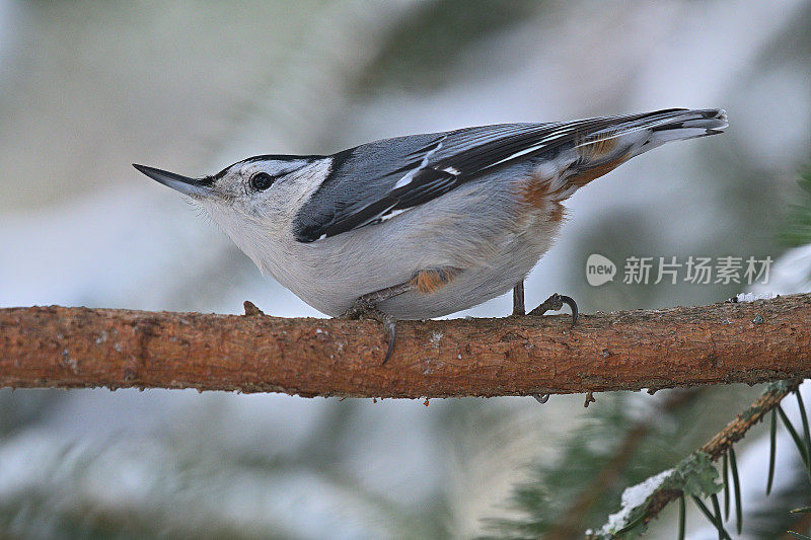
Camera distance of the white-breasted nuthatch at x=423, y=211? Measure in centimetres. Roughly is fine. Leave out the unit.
25
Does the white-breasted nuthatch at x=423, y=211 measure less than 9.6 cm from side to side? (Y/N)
Y
